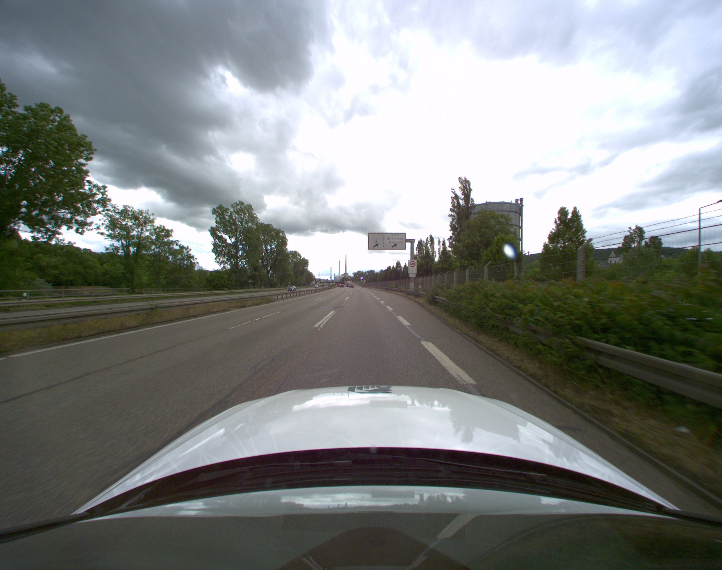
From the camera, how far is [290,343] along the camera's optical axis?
7058 mm

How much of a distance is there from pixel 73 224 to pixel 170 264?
2245 centimetres

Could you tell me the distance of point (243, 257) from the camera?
75419 mm

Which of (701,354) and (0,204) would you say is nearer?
(701,354)

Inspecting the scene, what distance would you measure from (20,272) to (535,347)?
47.2 m

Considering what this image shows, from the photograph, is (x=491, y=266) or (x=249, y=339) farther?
(x=491, y=266)

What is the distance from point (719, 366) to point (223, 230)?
253 ft

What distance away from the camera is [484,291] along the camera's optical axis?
25.1 feet

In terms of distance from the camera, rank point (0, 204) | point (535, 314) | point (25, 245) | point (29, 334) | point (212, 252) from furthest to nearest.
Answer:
point (212, 252)
point (25, 245)
point (0, 204)
point (29, 334)
point (535, 314)

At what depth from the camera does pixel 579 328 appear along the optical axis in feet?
12.4

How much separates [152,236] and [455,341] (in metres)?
51.9

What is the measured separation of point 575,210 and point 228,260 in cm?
7024

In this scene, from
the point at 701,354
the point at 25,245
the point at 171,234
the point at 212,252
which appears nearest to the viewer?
the point at 701,354

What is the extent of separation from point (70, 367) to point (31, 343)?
3594 mm

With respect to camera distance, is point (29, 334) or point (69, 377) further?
point (29, 334)

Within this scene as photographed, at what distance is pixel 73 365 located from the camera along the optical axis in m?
5.46

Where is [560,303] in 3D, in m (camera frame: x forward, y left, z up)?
(4.26, -3.07, -0.31)

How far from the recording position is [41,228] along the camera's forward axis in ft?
85.5

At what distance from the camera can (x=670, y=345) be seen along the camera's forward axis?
9.16 ft

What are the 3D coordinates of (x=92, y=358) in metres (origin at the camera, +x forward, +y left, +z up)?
(6.00, 6.07, -1.65)

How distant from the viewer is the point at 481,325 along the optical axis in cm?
747

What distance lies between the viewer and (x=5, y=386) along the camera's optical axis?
4319 millimetres

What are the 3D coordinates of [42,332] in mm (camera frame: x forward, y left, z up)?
(7790, 9324, -1390)
